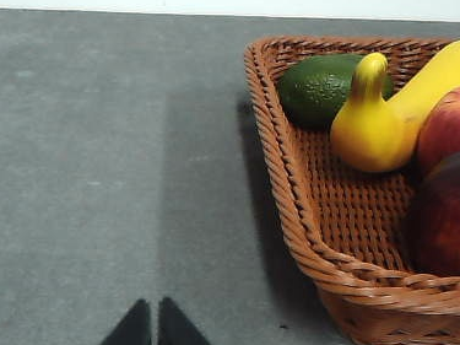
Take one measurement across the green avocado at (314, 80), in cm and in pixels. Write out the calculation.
Physical size ≈ 5.5 cm
Edges: (298, 124), (325, 54)
Apparent size = √((325 − 298)² + (124 − 54)²) = 75 px
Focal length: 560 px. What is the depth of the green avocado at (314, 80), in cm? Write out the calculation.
Distance from the camera = focal length × physical size / apparent size = 560 × 5.5 / 75 = 41.1 cm
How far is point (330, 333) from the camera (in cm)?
27.0
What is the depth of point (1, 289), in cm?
29.2
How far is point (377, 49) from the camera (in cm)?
44.3
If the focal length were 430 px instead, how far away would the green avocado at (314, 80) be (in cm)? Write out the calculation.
Distance from the camera = focal length × physical size / apparent size = 430 × 5.5 / 75 = 31.5 cm
